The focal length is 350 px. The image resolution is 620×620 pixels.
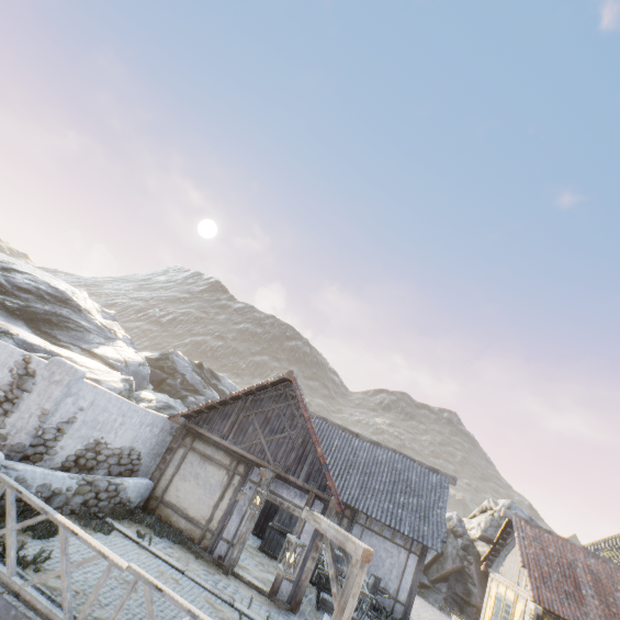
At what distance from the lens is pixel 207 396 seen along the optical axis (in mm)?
29292

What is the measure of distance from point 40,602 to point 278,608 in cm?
666

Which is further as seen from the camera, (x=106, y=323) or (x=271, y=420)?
(x=106, y=323)

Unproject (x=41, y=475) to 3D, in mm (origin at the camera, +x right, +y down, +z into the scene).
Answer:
(-6097, 3771, 7777)

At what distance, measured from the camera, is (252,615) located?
8441 millimetres

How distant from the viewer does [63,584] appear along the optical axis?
530cm

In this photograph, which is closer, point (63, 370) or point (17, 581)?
point (17, 581)

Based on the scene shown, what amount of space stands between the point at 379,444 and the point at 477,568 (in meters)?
11.3

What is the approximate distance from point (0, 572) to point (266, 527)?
11973 millimetres

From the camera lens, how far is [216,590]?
8688 mm

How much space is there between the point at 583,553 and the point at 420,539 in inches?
325

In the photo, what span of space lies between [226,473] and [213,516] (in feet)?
4.11

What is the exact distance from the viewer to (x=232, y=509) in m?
10.9

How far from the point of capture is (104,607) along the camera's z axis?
6.15 m

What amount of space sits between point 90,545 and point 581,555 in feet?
65.5

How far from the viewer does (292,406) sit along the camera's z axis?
11.9 meters

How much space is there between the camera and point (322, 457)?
1060 cm

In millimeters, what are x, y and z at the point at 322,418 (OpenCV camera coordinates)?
(606, 5780, 18550)

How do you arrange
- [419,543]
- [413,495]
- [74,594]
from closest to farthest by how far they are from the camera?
1. [74,594]
2. [419,543]
3. [413,495]

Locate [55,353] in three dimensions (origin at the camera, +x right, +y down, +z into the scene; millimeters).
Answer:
(-11860, 2083, 15998)

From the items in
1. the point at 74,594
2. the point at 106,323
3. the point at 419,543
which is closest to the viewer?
the point at 74,594

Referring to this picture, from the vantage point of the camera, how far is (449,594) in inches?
820
